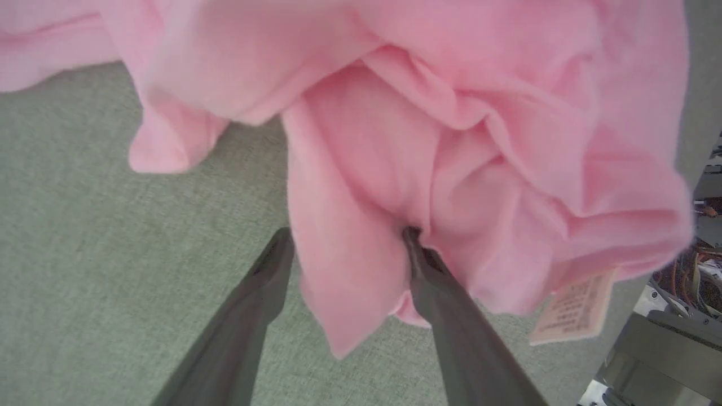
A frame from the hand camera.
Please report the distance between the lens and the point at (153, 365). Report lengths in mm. 119 millimeters
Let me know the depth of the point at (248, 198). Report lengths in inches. 4.6 inches
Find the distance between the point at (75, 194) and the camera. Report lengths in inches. 4.7 inches
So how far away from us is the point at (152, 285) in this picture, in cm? 11.8 centimeters
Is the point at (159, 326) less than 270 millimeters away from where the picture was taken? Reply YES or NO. YES
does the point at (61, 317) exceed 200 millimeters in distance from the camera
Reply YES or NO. NO
